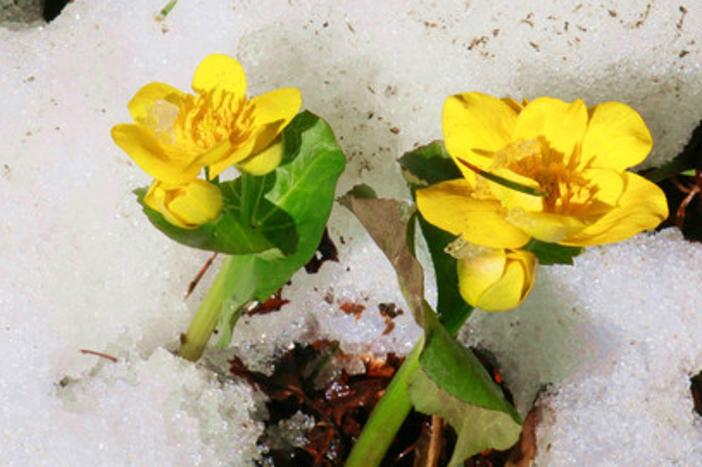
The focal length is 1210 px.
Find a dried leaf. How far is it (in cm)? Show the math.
Position in the image: (392, 242)
Edge pixels: (364, 188), (423, 324)
Apparent size = √((423 - 364)² + (324 - 188)²) = 148 px
True size ≈ 2.3 cm
Depth = focal length · true size / apparent size = 1210 · 2.3 / 148 = 18.8 cm
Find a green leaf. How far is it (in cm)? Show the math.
Position in the image: (285, 216)
Edge pixels: (225, 345), (328, 124)
Apparent size = √((328 - 225)² + (345 - 124)²) = 244 px
True size ≈ 4.0 cm
Depth = focal length · true size / apparent size = 1210 · 4.0 / 244 = 19.8 cm
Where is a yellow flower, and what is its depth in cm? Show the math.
Position in the image: (545, 168)
Edge pixels: (421, 190), (659, 188)
Apparent size = √((659 - 421)² + (190 - 188)²) = 238 px
True size ≈ 3.4 cm
Depth = focal length · true size / apparent size = 1210 · 3.4 / 238 = 17.3 cm
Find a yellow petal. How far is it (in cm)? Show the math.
Position in the image: (468, 216)
Edge pixels: (416, 192), (526, 242)
Apparent size = √((526 - 416)² + (242 - 192)²) = 121 px
True size ≈ 1.7 cm
Depth = focal length · true size / apparent size = 1210 · 1.7 / 121 = 17.0 cm
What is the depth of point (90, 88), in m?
0.22
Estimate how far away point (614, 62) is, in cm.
21.0
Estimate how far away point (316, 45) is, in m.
0.21
